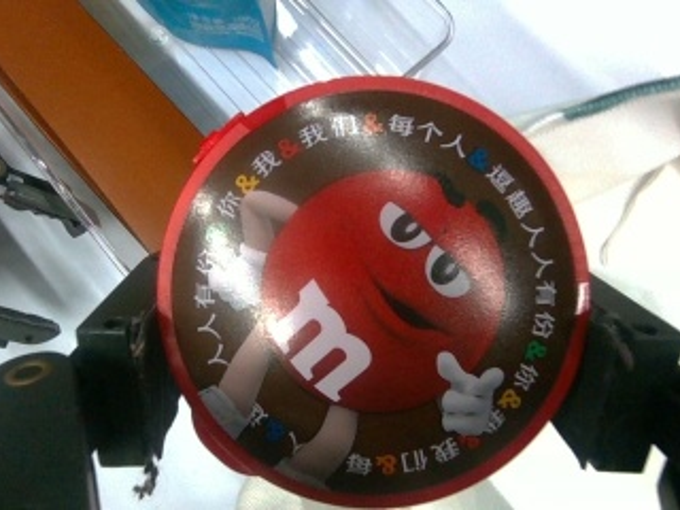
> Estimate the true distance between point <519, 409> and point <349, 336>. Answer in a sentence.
My estimate is 1.2 inches.
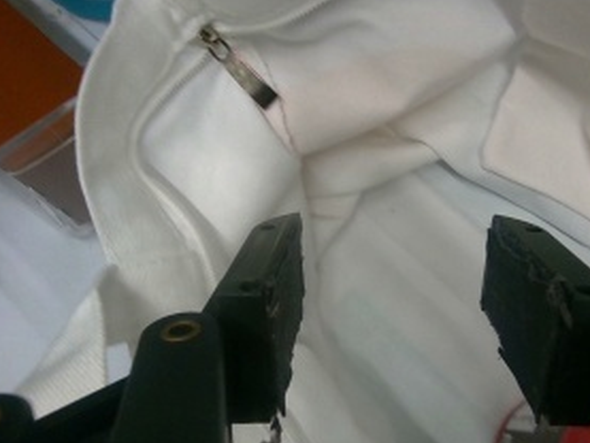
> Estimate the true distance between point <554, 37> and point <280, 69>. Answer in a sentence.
My estimate is 4.4 inches.
